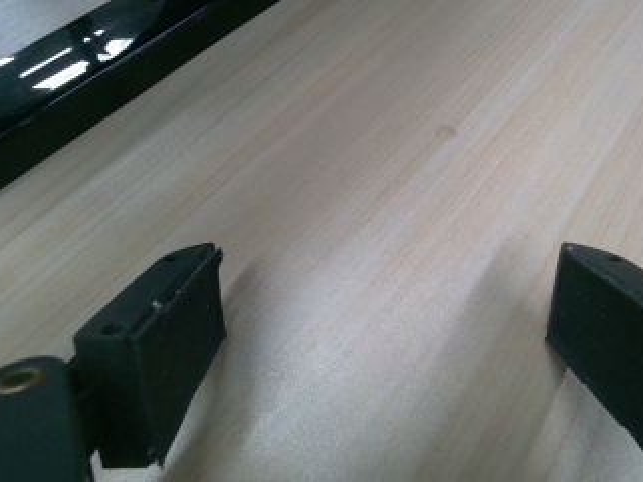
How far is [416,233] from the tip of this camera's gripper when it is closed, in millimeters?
14

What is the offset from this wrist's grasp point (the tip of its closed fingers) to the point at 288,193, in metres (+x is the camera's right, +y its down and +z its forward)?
(-0.025, -0.021, 0.010)

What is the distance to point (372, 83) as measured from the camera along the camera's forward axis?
5.64 inches

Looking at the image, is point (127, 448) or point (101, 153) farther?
point (101, 153)

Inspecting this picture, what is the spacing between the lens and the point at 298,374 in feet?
0.323

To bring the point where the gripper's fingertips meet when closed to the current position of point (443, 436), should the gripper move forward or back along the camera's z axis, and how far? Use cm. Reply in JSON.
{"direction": "back", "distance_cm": 2.3}

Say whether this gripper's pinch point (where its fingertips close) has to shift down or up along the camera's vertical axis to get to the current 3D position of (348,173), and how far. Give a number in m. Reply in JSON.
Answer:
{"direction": "up", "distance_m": 0.027}

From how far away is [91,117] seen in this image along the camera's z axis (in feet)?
0.446

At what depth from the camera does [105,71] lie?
13.2 centimetres

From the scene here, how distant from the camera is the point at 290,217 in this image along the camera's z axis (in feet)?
0.390

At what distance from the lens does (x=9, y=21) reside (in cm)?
16.2

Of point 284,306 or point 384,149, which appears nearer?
point 284,306

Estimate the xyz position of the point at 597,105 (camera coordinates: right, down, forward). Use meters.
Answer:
(0.089, -0.044, 0.134)

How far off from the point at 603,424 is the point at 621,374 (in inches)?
1.09

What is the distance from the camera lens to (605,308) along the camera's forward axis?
0.073 meters

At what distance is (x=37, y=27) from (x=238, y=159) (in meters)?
0.098

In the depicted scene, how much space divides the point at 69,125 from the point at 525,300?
5.37 inches

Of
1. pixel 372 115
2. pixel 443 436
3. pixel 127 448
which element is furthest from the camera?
pixel 372 115

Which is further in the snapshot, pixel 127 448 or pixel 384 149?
pixel 384 149

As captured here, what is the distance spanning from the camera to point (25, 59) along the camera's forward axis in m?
0.132

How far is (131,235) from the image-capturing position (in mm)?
118

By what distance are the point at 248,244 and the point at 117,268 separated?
0.033 metres

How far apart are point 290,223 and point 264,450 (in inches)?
2.18

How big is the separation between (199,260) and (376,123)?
0.077 metres

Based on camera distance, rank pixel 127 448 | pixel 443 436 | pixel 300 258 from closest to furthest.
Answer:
pixel 127 448
pixel 443 436
pixel 300 258

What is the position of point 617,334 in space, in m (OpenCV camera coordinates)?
(0.050, 0.016, 0.070)

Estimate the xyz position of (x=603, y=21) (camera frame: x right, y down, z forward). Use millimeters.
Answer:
(105, -82, 155)
